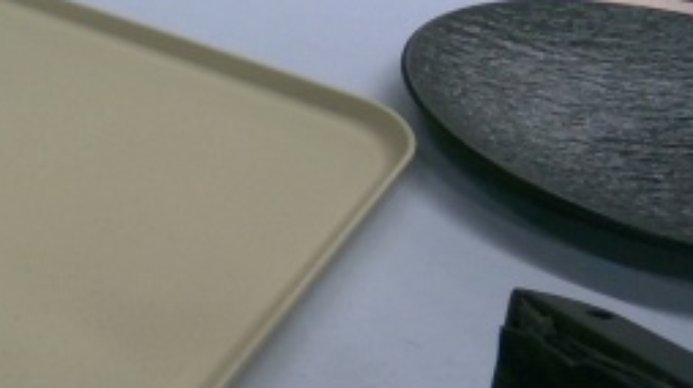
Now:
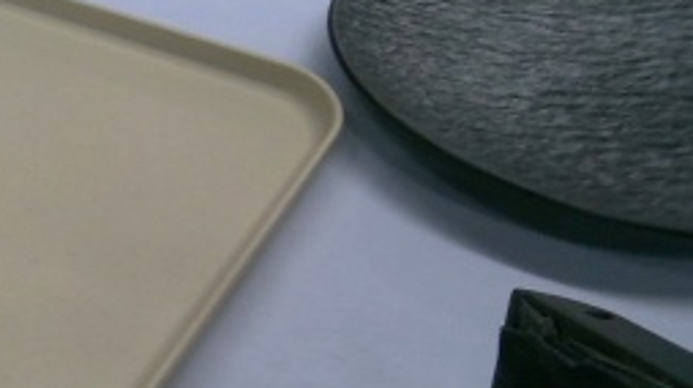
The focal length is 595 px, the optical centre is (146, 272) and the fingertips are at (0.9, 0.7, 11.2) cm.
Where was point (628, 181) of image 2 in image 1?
[682, 215]
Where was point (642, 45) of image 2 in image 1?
[691, 106]
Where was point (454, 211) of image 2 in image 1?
[514, 232]
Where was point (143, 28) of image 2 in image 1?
[232, 60]
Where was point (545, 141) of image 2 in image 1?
[602, 178]
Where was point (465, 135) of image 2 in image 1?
[528, 166]
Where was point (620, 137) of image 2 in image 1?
[672, 181]
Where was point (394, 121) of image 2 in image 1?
[465, 149]
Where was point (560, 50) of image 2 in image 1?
[613, 105]
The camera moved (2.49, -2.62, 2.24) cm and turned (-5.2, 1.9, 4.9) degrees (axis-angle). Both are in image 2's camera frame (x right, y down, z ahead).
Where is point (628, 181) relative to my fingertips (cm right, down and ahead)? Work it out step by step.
Same point in image 1: (682, 215)
Lens distortion: small
Corrected for the turn = (682, 215) rotated by (5.2, -1.9, -4.9) degrees = (647, 118)
Parallax in y = 118 - 181 = -63 px
Pixels from centre = 118 - 272 = -154 px
Depth = (focal length * move down - pixels from centre * move ahead) / parallax = (595 * (-2.62) - (-154) * 2.24) / (-63) = (-1558.9 - (-344.96)) / (-63) = -1213.94 / (-63) = 19.3 cm
Right of the camera ≈ 15.8 cm
Down from the camera ≈ -3.0 cm
From the fingertips = (right, down, depth) - fingertips = (15.8, -3.0, 19.3) - (0.9, 0.7, 11.2) = (14.9, -3.7, 8.1) cm
If I closed now, would that point be between the fingertips? no
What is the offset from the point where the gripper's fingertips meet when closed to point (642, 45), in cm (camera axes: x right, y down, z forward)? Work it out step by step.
Same point in image 1: (691, 106)
Lens distortion: small
Corrected for the turn = (691, 106) rotated by (5.2, -1.9, -4.9) degrees = (655, 6)
Parallax in y = 6 - 45 = -39 px
Pixels from centre = 6 - 272 = -266 px
Depth = (focal length * move down - pixels from centre * move ahead) / parallax = (595 * (-2.62) - (-266) * 2.24) / (-39) = (-1558.9 - (-595.84)) / (-39) = -963.06 / (-39) = 24.7 cm
Right of the camera ≈ 20.8 cm
Down from the camera ≈ -9.5 cm
From the fingertips = (right, down, depth) - fingertips = (20.8, -9.5, 24.7) - (0.9, 0.7, 11.2) = (19.9, -10.2, 13.5) cm
If I closed now, would that point be between the fingertips? no
